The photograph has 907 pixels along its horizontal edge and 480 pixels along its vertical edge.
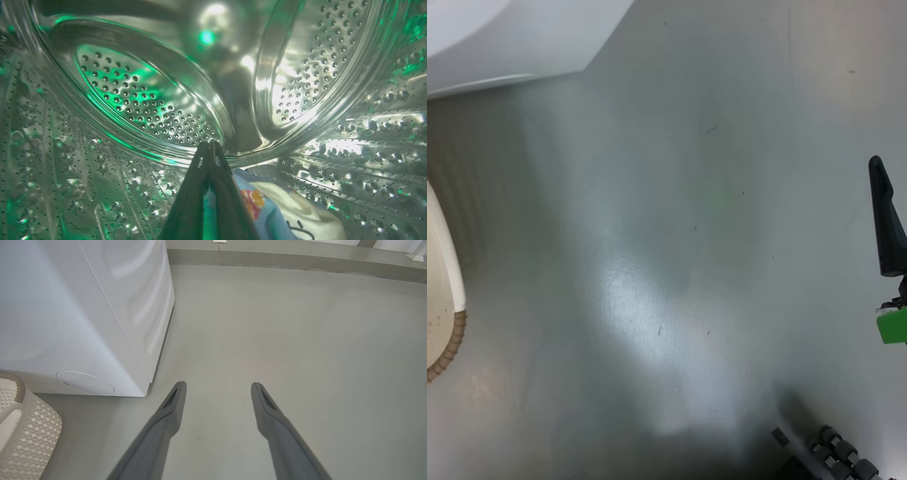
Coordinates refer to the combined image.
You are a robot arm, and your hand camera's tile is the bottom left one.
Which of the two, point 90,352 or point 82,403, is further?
point 82,403

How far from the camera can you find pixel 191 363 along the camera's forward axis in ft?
1.506

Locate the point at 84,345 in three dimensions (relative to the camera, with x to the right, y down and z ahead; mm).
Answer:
(-184, -20, 230)

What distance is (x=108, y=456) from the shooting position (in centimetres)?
32.0

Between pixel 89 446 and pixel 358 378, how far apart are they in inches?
26.26

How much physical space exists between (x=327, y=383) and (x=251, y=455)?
272mm

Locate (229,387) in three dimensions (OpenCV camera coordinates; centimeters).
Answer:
(4.3, 7.2, 41.1)

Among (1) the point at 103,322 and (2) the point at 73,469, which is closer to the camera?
(1) the point at 103,322

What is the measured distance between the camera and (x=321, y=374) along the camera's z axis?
1.422ft

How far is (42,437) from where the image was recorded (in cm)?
29.3

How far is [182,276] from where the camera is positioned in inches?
29.13

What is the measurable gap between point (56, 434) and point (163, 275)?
0.466 m

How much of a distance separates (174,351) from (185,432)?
23.3cm

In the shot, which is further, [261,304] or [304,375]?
[261,304]

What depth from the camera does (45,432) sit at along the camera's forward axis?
0.981ft

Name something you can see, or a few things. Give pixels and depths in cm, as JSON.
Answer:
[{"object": "grey skirting", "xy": [284, 260], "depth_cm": 75.7}]

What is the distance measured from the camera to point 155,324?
42.9cm

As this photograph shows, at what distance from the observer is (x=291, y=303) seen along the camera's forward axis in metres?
0.629
